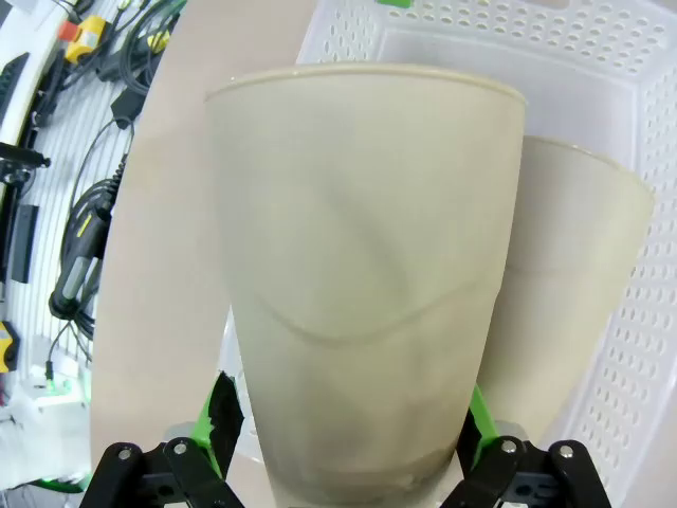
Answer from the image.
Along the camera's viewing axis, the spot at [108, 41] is 48.9 centimetres out.
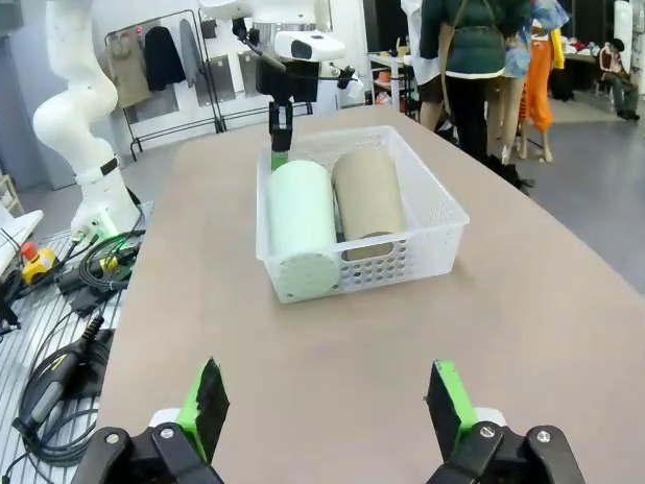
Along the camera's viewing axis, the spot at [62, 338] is 58.5 centimetres out.
